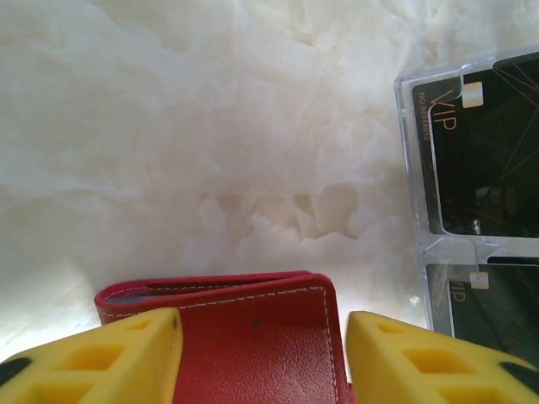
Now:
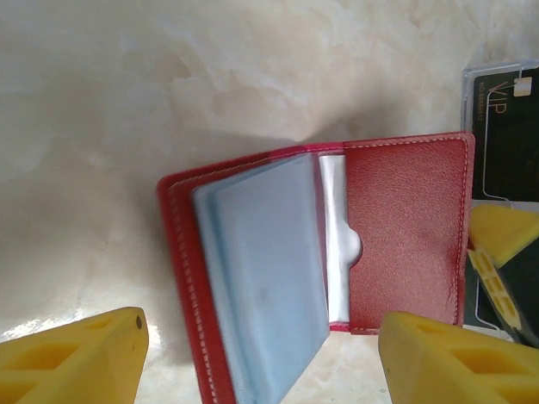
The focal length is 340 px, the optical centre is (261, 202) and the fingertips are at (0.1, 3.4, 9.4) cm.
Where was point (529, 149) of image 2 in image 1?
[492, 169]
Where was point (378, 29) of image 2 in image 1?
[244, 65]
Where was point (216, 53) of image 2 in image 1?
out of view
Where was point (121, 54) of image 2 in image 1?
out of view
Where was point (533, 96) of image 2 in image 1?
[487, 105]
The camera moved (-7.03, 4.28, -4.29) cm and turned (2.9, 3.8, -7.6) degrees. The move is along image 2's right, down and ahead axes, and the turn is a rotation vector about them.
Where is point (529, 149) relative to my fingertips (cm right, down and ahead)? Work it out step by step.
Match in image 1: (492, 169)
Lens distortion: small
Corrected for the turn = (492, 169) rotated by (-2.9, -3.8, 7.6) degrees = (461, 215)
Shift in x = 461 - 529 = -68 px
Pixels from centre = 461 - 261 = 200 px
Depth = (focal length * move right - pixels from centre * move ahead) / shift = (340 * (-7.03) - 200 * (-4.29)) / (-68) = (-2390.2 - (-858)) / (-68) = -1532.2 / (-68) = 22.5 cm
Right of the camera: about 18.0 cm
Down from the camera: about -3.6 cm
From the fingertips = (right, down, depth) - fingertips = (18.0, -3.6, 22.5) - (0.1, 3.4, 9.4) = (17.9, -7.0, 13.1) cm
Between the fingers? no
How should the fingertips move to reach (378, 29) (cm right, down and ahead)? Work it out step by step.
Match in image 1: (244, 65)
Lens distortion: small
Corrected for the turn = (244, 65) rotated by (-2.9, -3.8, 7.6) degrees = (239, 82)
Shift in x = 239 - 378 = -139 px
Pixels from centre = 239 - 261 = -22 px
Depth = (focal length * move right - pixels from centre * move ahead) / shift = (340 * (-7.03) - (-22) * (-4.29)) / (-139) = (-2390.2 - 94.38) / (-139) = -2484.58 / (-139) = 17.9 cm
Right of the camera: about 6.2 cm
Down from the camera: about -9.3 cm
From the fingertips = (right, down, depth) - fingertips = (6.2, -9.3, 17.9) - (0.1, 3.4, 9.4) = (6.1, -12.7, 8.5) cm
Between the fingers? no
